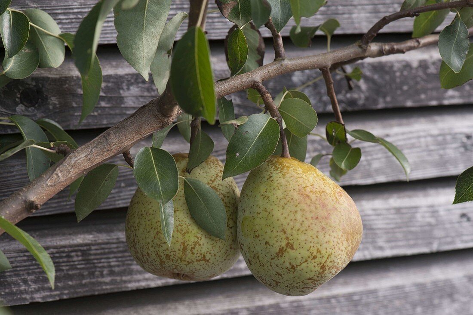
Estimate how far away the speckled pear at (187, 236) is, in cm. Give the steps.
Edge pixels: (182, 153), (182, 280)
Physical span ≈ 8.5 cm
Span in pixels = 280 - 153 = 127 px
Focal length ≈ 1610 px
Depth = focal length × physical span / span in pixels = 1610 × 8.5 / 127 = 107.8 cm
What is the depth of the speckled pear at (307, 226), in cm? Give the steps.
Edge pixels: (292, 157), (292, 296)
Physical span ≈ 9.0 cm
Span in pixels = 296 - 157 = 139 px
Depth = focal length × physical span / span in pixels = 1610 × 9.0 / 139 = 104.2 cm
